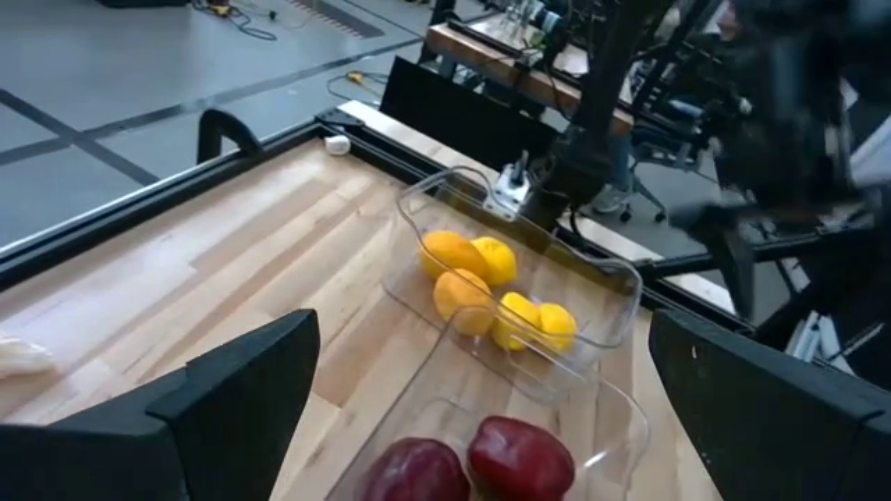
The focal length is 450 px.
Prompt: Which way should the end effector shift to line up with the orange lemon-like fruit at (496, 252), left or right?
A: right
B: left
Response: A

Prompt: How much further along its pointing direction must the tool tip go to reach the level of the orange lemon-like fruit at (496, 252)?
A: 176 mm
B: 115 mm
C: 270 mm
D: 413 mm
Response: D

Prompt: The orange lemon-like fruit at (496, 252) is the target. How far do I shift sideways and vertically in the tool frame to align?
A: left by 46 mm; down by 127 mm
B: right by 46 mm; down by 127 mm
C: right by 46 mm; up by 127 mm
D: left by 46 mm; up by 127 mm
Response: B

